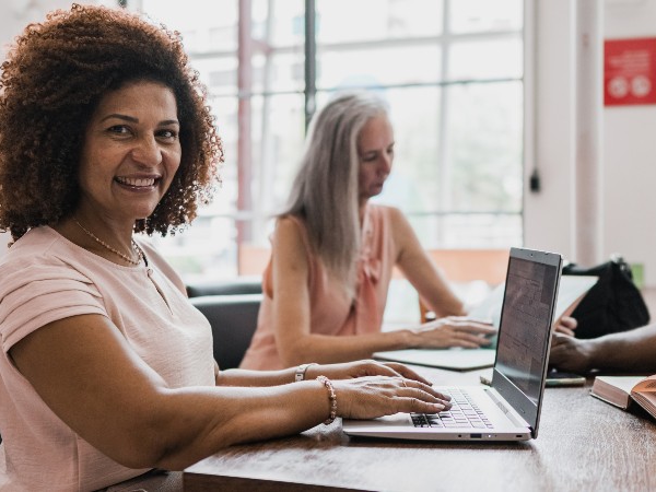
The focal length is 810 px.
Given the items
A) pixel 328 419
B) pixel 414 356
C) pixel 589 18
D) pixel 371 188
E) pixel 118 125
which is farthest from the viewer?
pixel 589 18

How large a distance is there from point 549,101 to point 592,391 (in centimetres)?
368

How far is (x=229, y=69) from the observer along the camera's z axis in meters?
6.10

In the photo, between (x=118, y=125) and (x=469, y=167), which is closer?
(x=118, y=125)

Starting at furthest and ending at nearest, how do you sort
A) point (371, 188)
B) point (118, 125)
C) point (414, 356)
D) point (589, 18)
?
point (589, 18) → point (371, 188) → point (414, 356) → point (118, 125)

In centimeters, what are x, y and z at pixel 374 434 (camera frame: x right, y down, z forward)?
(6, 26, 111)

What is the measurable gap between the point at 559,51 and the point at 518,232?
3.71ft

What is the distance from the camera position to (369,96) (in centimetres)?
259

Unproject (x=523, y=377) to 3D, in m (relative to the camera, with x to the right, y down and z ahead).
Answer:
(0.29, 0.20, 1.21)

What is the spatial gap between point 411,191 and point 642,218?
5.91ft

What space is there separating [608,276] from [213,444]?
1477mm

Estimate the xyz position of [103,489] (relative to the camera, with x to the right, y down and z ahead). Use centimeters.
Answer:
(-33, 36, 121)

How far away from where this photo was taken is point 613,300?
7.31ft

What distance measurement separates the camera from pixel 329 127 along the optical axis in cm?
253

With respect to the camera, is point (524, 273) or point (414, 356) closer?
point (524, 273)

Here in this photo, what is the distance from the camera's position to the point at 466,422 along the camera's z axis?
117 centimetres

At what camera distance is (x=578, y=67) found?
455cm

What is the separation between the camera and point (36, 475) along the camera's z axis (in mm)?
1196

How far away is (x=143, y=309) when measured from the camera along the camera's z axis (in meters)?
1.32

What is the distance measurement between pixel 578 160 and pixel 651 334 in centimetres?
291

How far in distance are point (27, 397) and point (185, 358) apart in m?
0.27

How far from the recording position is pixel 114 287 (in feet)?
4.25

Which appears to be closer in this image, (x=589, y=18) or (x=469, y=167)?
(x=589, y=18)
